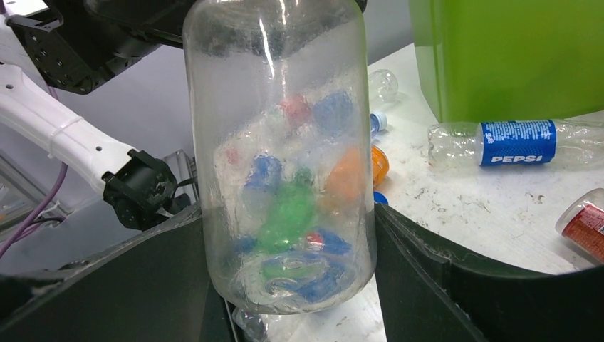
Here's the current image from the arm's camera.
- If the hand sits mid-frame, which side of it, right or left, has more room to spare because of the red-and-white label at x=584, y=231?
- left
- Does hugging the left side of the frame give more or less clearance from the red-and-white label at x=584, y=231 than hugging the right side?
- more
